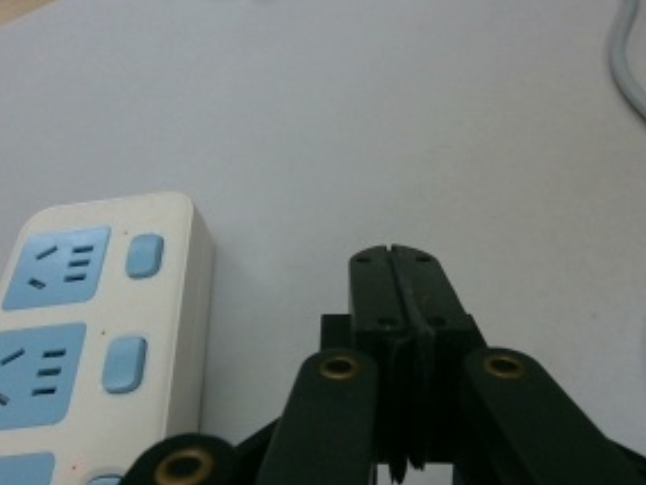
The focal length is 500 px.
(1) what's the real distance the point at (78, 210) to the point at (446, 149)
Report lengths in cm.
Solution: Approx. 16.7 cm
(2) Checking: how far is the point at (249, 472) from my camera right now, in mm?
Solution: Approx. 62 mm
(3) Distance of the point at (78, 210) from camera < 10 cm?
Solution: No
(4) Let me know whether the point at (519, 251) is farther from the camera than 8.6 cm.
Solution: Yes
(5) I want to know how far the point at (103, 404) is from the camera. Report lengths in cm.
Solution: Approx. 15.4 cm
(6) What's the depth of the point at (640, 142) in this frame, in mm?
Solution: Approx. 228 mm
